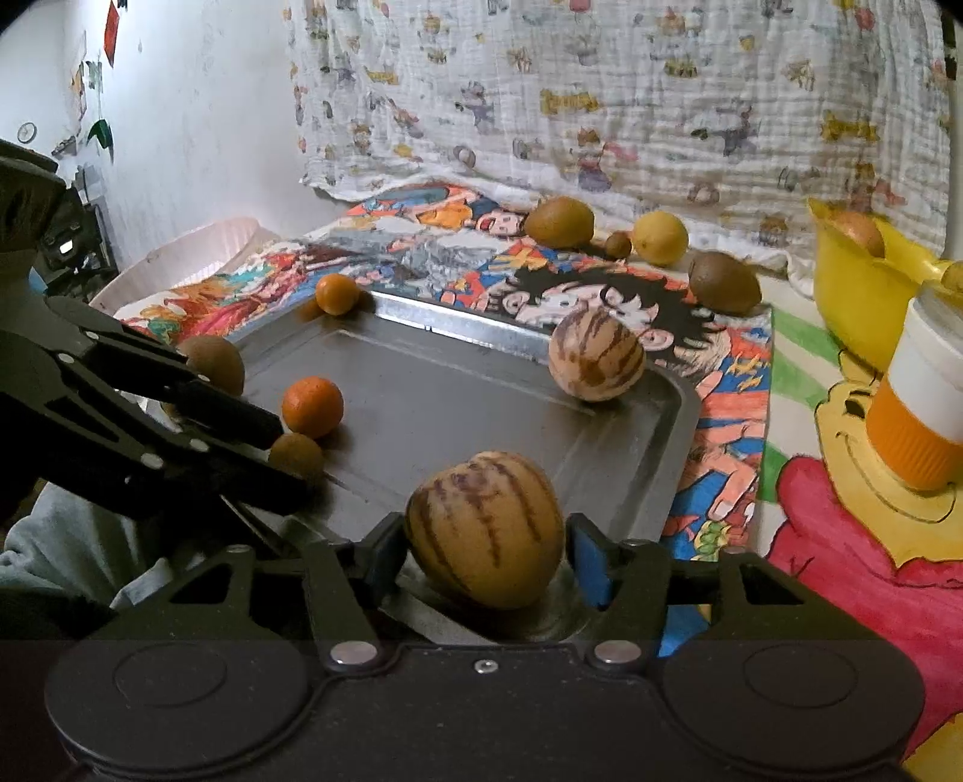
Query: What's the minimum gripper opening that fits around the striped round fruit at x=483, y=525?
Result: The striped round fruit at x=483, y=525 is approximately 4.3 centimetres in width.
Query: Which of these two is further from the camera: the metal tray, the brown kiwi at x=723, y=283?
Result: From the camera's viewpoint, the farther of the metal tray and the brown kiwi at x=723, y=283 is the brown kiwi.
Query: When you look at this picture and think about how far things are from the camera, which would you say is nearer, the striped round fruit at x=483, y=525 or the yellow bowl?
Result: From the camera's viewpoint, the closer of the striped round fruit at x=483, y=525 and the yellow bowl is the striped round fruit.
